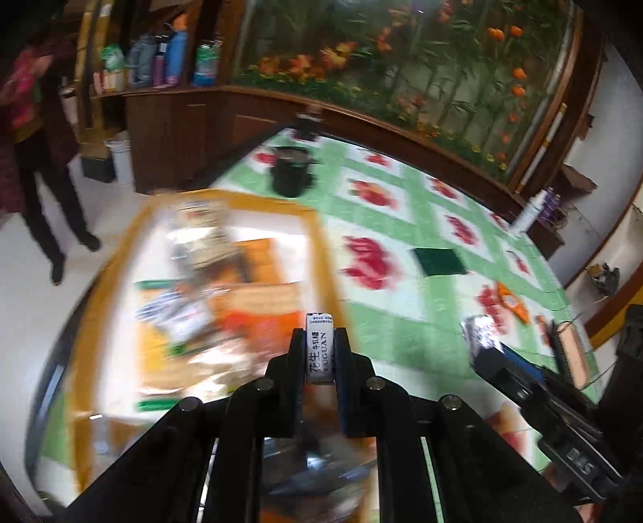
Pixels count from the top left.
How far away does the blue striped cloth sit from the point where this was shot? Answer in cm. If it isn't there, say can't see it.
can't see it
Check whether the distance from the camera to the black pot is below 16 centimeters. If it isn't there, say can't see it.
no
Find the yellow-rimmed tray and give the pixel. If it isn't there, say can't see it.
(x=309, y=215)
